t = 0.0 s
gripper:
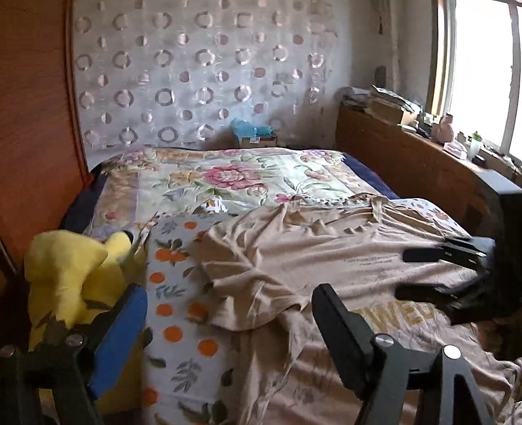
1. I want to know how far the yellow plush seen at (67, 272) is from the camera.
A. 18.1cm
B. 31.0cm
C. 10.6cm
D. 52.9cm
B.
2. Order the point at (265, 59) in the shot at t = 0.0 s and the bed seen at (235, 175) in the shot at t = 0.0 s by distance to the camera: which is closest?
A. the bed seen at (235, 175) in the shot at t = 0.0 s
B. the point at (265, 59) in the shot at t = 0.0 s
A.
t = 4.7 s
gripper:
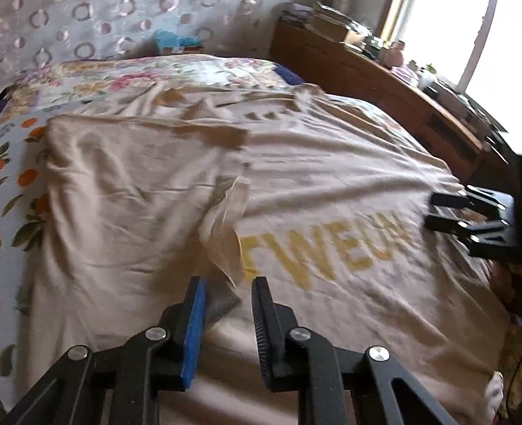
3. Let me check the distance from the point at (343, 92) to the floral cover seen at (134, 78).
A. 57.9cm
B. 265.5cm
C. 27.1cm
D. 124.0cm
D.
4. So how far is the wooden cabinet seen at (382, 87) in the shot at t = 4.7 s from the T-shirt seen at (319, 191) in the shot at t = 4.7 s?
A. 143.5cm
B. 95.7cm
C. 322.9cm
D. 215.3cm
A.
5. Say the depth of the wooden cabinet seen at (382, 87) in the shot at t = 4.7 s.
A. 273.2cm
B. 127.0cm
B.
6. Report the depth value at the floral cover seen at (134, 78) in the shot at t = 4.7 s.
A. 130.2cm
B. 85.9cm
B.
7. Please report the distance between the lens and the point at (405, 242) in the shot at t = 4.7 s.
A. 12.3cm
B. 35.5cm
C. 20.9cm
C.
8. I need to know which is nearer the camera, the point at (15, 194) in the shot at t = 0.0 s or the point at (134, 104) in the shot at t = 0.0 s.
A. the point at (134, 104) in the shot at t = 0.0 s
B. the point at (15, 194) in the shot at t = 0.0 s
B.
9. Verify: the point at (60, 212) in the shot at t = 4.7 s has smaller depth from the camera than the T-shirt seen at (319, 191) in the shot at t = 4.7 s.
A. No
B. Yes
B.
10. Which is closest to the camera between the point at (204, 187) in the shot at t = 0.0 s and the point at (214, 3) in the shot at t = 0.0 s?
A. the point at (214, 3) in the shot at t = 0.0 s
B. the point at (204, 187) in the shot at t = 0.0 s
B.
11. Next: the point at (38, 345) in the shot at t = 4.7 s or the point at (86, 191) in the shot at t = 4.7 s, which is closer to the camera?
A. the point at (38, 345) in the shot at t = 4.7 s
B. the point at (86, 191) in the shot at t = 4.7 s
A.
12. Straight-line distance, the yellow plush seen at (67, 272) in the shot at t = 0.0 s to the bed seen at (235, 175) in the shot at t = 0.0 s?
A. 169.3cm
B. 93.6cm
B.
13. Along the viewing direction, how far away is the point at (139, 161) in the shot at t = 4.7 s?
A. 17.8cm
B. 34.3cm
A.
